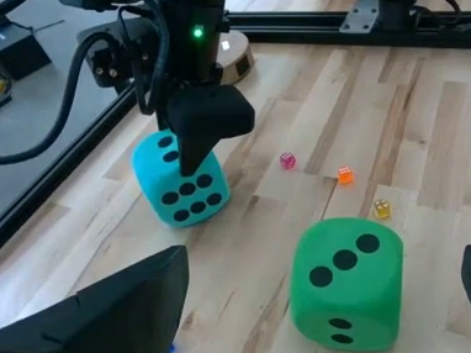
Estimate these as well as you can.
<question>Before I do anything, I need to know how wide the green die is. Give it in m.</question>
<answer>0.076 meters</answer>
